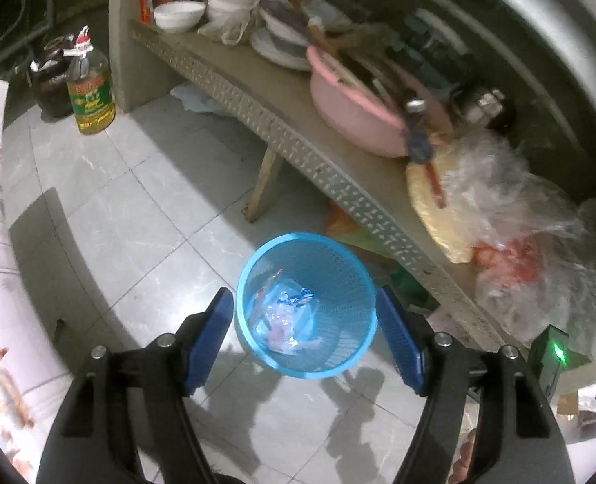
Question: Give the depth of the surface at (x=154, y=189) relative to the camera. I need it in cm. Round it. Just the number.
Answer: 60

Question: So which is further, the surface at (x=486, y=324) or the surface at (x=369, y=243)?
Answer: surface at (x=369, y=243)

Question: Depth reading at the surface at (x=457, y=315) in cm? Round it. Just the number.
Answer: 36

Question: How far into the scene is the surface at (x=313, y=21), counting from the camera in cm? Round it. Just the number.
Answer: 27

Question: What distance is the surface at (x=330, y=306) from the camera at in cm? Round it. Just the number.
Answer: 55

Question: Tell me the distance between the surface at (x=369, y=243) and the surface at (x=271, y=243). I need it in cm. Round it. Just the number.
Answer: 27

